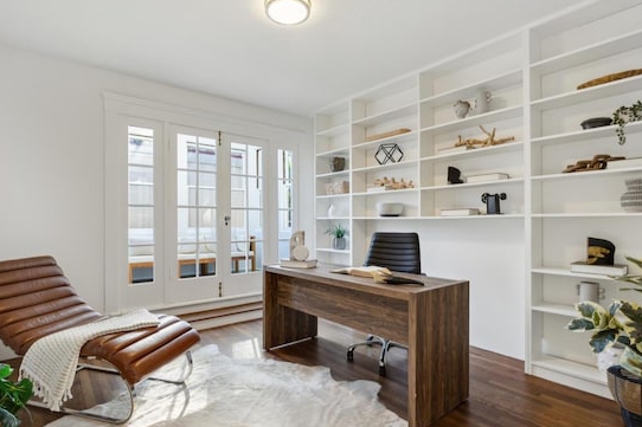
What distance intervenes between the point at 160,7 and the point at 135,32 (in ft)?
1.49

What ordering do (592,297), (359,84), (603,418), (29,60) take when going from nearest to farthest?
(603,418) < (592,297) < (29,60) < (359,84)

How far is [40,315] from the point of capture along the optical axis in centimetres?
213

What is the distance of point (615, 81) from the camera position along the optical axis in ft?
7.42

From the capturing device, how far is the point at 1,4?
2.29m

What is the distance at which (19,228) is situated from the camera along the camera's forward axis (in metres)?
2.79

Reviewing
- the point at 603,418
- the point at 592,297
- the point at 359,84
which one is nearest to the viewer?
the point at 603,418

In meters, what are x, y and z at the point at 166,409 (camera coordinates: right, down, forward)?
(-0.89, 1.13, 1.91)

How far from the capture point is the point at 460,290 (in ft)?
6.76

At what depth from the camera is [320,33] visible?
8.92 ft

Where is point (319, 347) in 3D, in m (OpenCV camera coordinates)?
(-0.02, 1.16, 2.96)

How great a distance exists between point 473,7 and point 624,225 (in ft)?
5.80

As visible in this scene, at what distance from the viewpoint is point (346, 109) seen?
450 cm

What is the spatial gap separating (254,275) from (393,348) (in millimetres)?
2032

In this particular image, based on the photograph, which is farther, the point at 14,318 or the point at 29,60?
the point at 29,60

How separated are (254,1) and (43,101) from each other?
2.11 meters

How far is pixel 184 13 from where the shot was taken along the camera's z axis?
2425mm

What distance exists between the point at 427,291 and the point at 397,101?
2663 millimetres

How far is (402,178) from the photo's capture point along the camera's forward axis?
12.6ft

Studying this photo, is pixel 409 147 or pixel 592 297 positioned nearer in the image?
pixel 592 297

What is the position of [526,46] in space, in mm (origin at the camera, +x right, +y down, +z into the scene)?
(1505, -1223, 2669)

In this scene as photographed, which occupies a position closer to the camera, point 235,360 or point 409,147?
point 235,360

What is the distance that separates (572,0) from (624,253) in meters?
1.69
